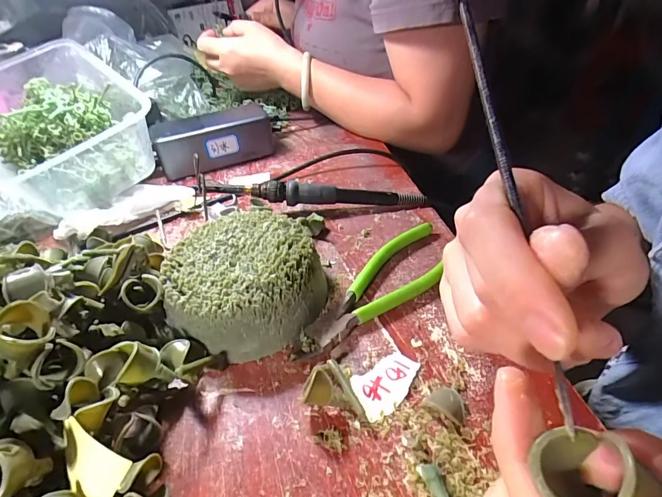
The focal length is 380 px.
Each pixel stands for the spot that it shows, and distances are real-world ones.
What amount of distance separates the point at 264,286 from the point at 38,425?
0.414 feet

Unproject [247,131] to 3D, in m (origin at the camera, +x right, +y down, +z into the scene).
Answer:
(-0.096, -0.135, 0.438)

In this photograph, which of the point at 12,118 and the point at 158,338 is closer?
the point at 158,338

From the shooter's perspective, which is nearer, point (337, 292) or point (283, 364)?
point (283, 364)

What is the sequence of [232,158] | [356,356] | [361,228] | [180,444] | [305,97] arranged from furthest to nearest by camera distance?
[305,97], [232,158], [361,228], [356,356], [180,444]

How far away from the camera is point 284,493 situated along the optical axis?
0.180 m

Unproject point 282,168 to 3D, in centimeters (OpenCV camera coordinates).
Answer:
(-5.7, -9.4, 44.6)

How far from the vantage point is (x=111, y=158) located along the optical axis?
0.364 meters

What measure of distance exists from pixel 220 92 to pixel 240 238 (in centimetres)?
41.8

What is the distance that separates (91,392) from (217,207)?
0.207m

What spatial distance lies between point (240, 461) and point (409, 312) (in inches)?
5.35

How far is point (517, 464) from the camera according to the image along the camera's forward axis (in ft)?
0.317

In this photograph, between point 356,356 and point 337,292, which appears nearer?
point 356,356

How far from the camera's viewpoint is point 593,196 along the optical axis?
1.593 meters

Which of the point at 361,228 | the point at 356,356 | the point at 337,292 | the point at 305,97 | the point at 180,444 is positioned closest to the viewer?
the point at 180,444

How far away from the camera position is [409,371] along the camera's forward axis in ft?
0.724

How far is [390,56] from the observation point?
434 millimetres

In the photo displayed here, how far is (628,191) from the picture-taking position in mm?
261

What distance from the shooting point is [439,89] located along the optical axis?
411mm

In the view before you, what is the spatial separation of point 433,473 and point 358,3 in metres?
0.451

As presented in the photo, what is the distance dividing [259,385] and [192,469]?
52 millimetres

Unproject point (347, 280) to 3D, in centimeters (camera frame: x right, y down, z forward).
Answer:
(1.2, 2.4, 29.1)

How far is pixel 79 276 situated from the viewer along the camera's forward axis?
0.262m
